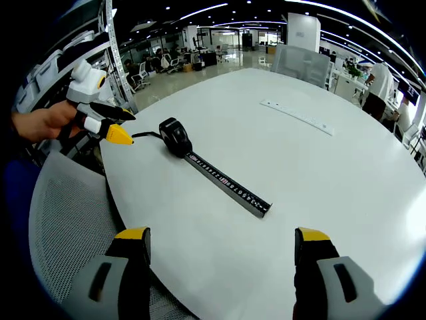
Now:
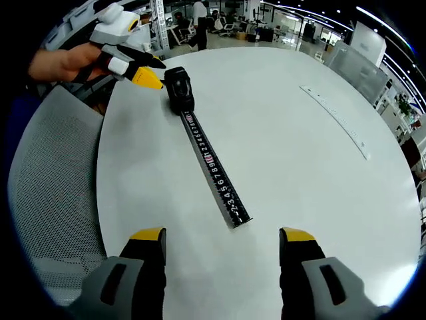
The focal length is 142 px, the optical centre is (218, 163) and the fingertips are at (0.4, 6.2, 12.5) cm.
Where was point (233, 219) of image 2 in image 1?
[260, 211]
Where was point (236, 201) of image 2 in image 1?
[256, 199]
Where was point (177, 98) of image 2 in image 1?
[178, 144]
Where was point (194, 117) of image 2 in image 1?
[196, 156]
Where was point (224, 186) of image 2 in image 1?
[244, 193]
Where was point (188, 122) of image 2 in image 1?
[194, 161]
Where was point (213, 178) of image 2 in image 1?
[234, 191]
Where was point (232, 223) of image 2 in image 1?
[261, 214]
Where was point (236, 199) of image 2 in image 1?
[255, 197]
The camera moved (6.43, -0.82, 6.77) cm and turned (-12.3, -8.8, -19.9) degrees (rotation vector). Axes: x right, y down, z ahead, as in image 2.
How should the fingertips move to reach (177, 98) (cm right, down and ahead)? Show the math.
Match in image 1: (178, 144)
Lens distortion: too large to triangulate
Estimated depth ≈ 23.4 cm
Right of the camera ≈ -7.6 cm
Down from the camera ≈ -12.1 cm
From the fingertips = (right, down, depth) − fingertips = (-7.6, -12.1, 23.4) − (0.4, 6.2, 12.5) = (-8.0, -18.3, 10.9) cm
Is that point where the fingertips would close? no
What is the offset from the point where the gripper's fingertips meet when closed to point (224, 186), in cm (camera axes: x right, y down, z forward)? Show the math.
Match in image 1: (244, 193)
Lens distortion: small
Without the rotation = (244, 193) rotated by (12.3, 8.8, 19.9) degrees = (259, 174)
Parallax in x = 259 − 224 = 35 px
Pixels from centre = 259 − 218 = 41 px
Depth = (focal length × move right − pixels from centre × move ahead) / parallax = (142 × 6.43 − 41 × 6.77) / 35 = (913.06 − 277.57) / 35 = 635.49 / 35 = 18.2 cm
Right of the camera = (x − centre x) × depth / focal length = (224 − 218) × 18.2 / 142 = 0.8 cm
Down from the camera = (y − centre y) × depth / focal length = (186 − 163) × 18.2 / 142 = 2.9 cm
From the fingertips = (right, down, depth) − fingertips = (0.8, 2.9, 18.2) − (0.4, 6.2, 12.5) = (0.4, -3.3, 5.7) cm
Is that point where the fingertips would close? no
